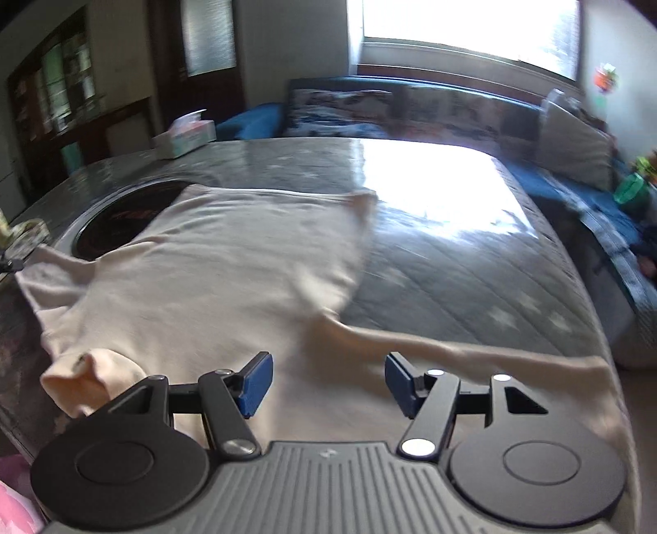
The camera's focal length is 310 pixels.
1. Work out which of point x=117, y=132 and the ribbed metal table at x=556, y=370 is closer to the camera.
ribbed metal table not found
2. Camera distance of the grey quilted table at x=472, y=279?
roughly 261 mm
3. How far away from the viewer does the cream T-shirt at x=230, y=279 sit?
roughly 263 mm
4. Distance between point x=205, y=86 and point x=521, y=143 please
roughly 2462 mm
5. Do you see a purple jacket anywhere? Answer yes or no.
no
